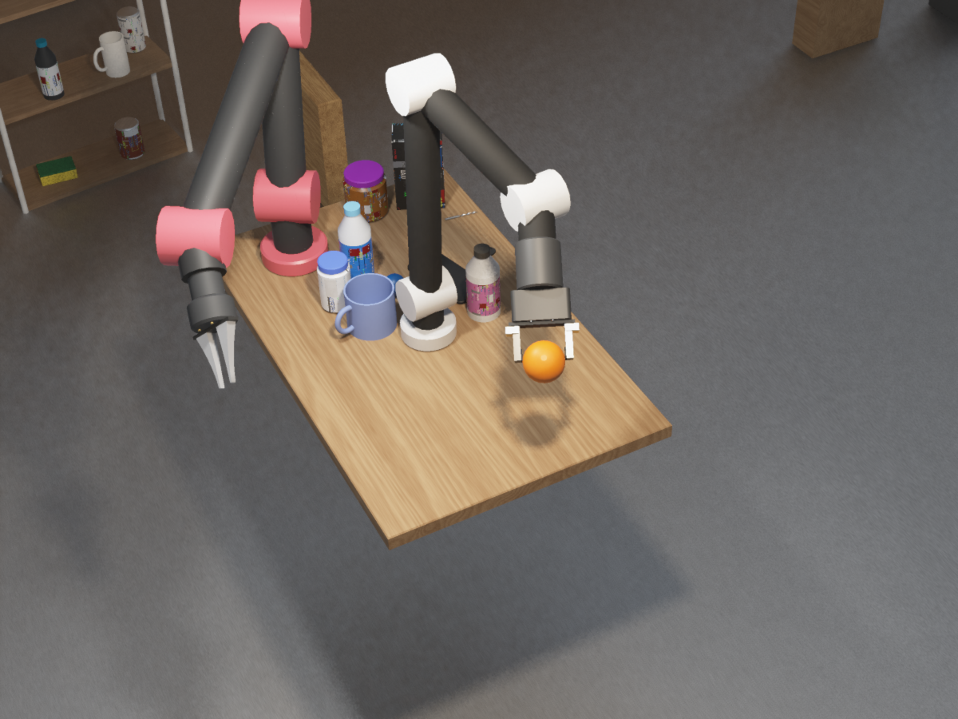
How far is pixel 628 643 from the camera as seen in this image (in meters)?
3.245

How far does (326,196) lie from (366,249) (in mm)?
1581

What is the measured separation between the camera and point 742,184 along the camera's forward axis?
4467 millimetres

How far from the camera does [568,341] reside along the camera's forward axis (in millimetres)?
2371

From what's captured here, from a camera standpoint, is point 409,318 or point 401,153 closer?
point 409,318

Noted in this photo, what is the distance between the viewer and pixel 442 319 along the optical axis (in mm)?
2744

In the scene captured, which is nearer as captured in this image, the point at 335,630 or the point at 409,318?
the point at 409,318

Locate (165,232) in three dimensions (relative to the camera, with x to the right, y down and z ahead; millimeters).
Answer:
(-517, -210, 2513)

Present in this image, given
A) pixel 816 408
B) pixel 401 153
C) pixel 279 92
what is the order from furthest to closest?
pixel 816 408 > pixel 401 153 > pixel 279 92

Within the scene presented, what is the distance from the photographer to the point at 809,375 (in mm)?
3850

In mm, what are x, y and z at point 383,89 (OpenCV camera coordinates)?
(-307, -867, 4901)

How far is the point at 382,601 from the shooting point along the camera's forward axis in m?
3.347

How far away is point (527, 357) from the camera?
7.713 ft

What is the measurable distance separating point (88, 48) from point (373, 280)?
2.758 metres

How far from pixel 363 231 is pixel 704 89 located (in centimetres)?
233.5

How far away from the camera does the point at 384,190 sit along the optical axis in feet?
9.876

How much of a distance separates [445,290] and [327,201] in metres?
1.759
